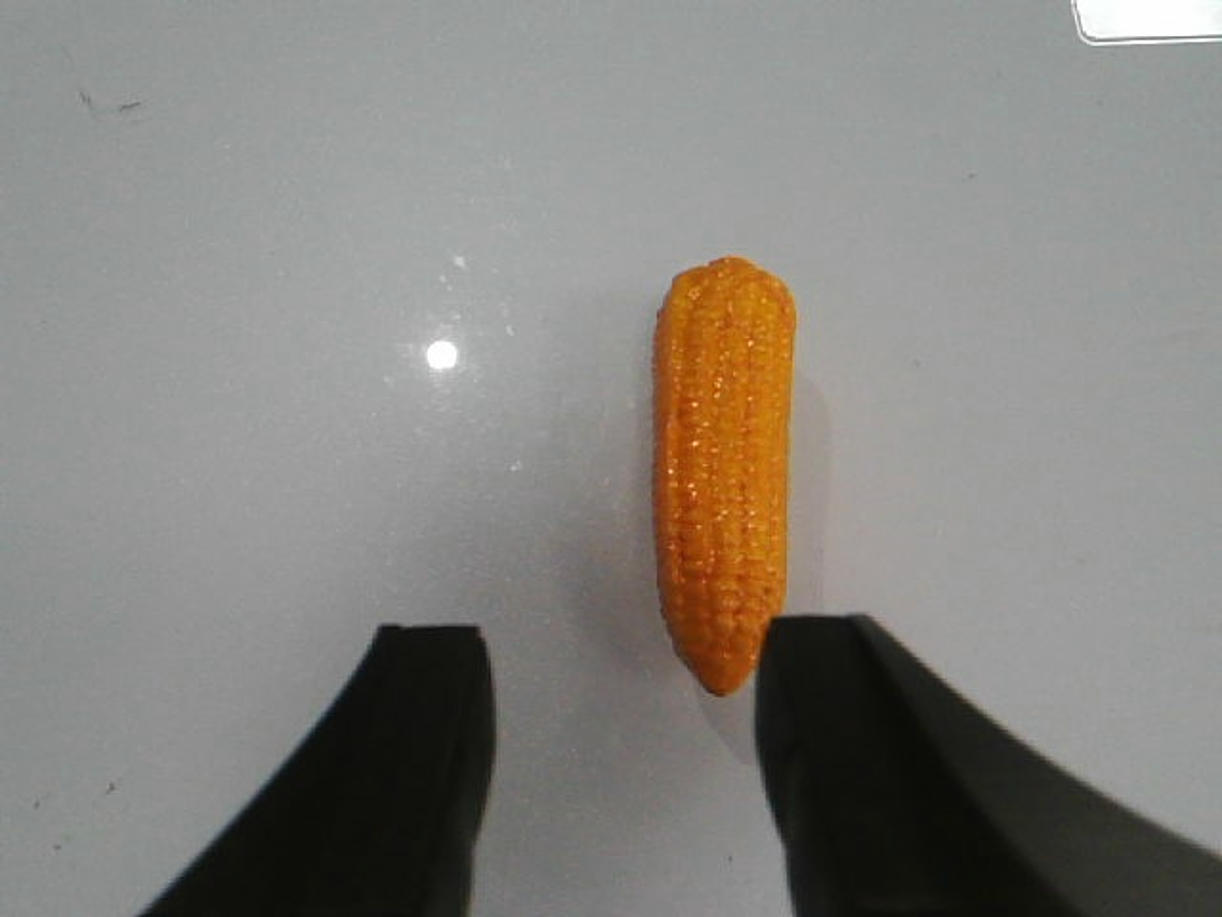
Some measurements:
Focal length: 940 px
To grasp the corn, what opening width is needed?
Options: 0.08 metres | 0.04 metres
0.04 metres
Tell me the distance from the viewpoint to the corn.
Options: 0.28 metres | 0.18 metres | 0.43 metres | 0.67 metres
0.28 metres
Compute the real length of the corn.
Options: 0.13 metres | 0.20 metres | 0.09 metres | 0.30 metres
0.13 metres
